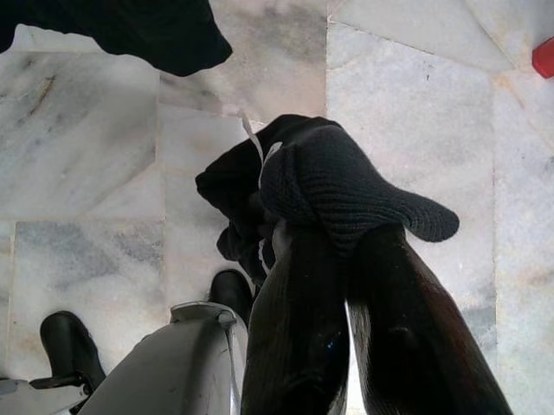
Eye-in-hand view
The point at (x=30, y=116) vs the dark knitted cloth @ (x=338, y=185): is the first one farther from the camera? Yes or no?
Yes.
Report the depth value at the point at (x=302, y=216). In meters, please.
About 0.079 m.
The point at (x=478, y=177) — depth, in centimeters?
About 69.1 cm.
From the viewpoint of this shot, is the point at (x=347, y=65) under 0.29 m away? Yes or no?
No.
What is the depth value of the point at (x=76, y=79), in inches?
About 25.8 in.
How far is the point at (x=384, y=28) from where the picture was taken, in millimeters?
About 700 mm.
